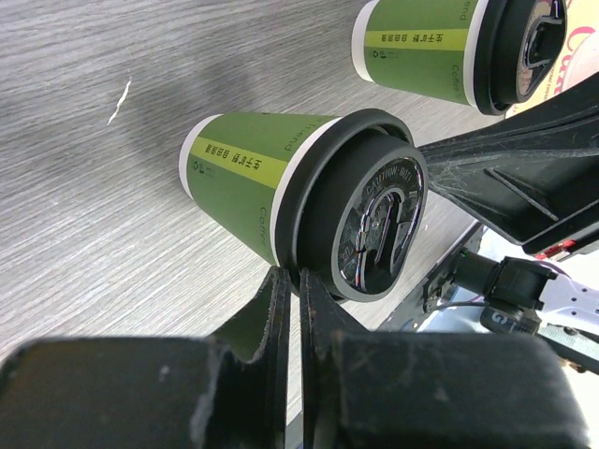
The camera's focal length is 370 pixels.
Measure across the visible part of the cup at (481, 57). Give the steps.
Physical size: about 13.8 cm
Edges: (352, 57), (556, 57)
Apparent size = 556 - 352 = 204 px
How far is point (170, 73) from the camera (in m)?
0.193
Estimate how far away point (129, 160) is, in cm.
19.2
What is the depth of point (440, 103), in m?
0.416
